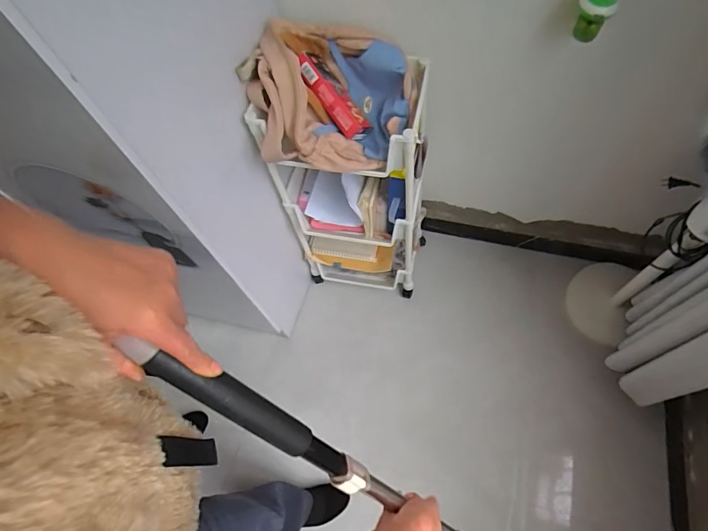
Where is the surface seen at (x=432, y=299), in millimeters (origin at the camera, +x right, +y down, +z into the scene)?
(267, 114, 1417)

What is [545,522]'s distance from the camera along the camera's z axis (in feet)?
6.975

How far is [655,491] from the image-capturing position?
1.081 metres

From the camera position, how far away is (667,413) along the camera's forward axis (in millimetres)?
1104

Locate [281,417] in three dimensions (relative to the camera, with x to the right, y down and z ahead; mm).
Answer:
(-70, 149, 421)

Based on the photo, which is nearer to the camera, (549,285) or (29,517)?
(29,517)

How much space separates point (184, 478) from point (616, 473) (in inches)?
48.85

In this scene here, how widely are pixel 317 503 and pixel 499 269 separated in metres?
0.911

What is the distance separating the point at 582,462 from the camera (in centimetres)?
125.4

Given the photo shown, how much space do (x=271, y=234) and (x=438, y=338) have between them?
0.647 metres

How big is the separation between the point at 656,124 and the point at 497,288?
66.5cm

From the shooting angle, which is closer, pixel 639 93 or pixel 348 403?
pixel 639 93

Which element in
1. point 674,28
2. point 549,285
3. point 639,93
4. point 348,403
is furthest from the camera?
point 549,285

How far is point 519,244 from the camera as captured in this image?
4.609ft

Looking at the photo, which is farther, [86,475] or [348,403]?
[348,403]

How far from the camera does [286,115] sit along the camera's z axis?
33.03 inches

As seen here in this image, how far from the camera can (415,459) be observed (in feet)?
3.775

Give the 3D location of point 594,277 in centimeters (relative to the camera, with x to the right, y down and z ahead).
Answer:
(78.1, 3.7, 131.5)

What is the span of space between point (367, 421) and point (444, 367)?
0.982ft

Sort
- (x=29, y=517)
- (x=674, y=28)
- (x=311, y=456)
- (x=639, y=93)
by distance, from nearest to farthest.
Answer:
(x=29, y=517) < (x=311, y=456) < (x=674, y=28) < (x=639, y=93)

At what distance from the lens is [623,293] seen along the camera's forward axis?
1.229 metres

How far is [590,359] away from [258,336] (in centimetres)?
105.3

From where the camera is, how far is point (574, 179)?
46.53 inches
